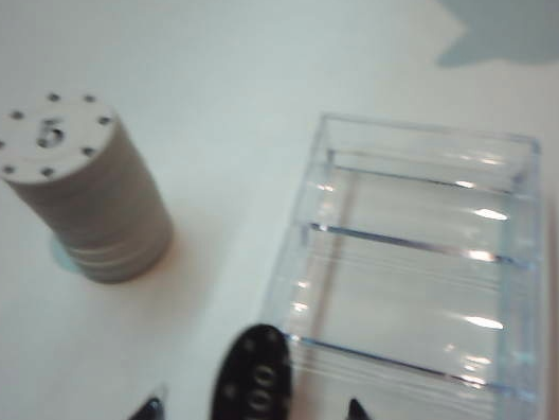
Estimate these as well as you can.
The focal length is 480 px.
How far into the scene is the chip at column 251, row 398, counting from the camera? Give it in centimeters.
approx. 11.8 cm
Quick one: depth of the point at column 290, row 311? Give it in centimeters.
approx. 16.1 cm
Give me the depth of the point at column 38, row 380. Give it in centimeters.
approx. 16.0 cm
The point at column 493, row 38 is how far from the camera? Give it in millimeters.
approx. 227 mm
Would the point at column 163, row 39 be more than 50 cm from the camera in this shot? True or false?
false
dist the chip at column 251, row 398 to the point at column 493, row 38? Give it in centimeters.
approx. 19.9 cm
